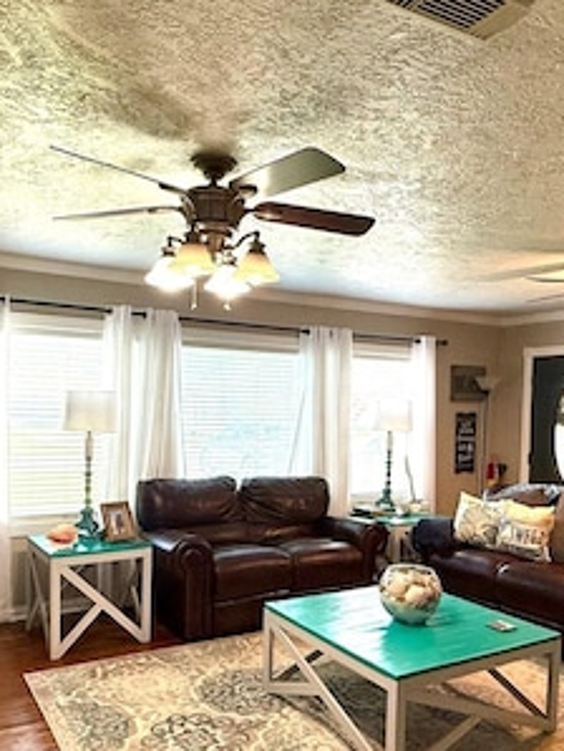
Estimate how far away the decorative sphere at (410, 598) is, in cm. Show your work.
Edge pixels: (378, 593), (442, 593)
Real size ≈ 30.2 cm
Size in the image = 442 - 378 = 64 px
Focal length ≈ 630 px
Distance = focal length * real size / size in the image = 630 * 30.2 / 64 = 297.3 cm
